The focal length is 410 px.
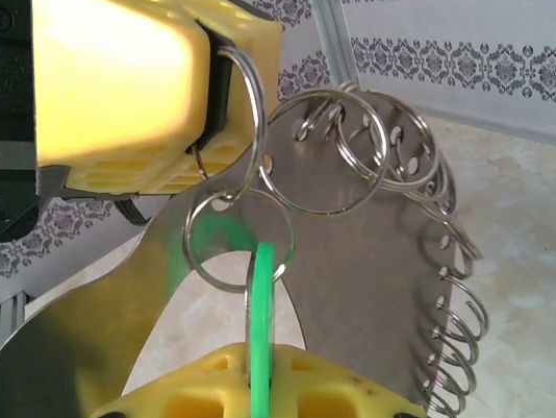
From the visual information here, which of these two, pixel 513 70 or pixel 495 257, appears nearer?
pixel 495 257

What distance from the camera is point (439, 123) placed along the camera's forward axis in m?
0.648

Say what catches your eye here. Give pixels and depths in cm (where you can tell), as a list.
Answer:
- keyring (385,155)
- green key (261,303): 6.8 cm

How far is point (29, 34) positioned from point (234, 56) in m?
0.085

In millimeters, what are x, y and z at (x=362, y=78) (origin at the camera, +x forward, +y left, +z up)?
(829, -169, 261)

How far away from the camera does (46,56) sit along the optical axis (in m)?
0.068

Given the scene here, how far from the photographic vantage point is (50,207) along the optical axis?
2.157 feet

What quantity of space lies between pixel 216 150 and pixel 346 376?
0.157 feet

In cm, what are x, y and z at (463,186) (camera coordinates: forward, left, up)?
(52.0, -23.2, 2.9)

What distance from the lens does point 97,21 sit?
2.54 inches

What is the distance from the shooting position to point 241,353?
8.4cm

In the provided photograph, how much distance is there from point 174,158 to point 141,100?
1.6 centimetres

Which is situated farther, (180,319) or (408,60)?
(408,60)

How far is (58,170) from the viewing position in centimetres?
7.9

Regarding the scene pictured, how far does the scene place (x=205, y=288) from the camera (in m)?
0.534

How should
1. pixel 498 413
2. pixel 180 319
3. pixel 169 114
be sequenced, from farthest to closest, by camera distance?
pixel 180 319 → pixel 498 413 → pixel 169 114

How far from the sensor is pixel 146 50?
6.3 cm

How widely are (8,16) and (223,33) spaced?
0.270ft
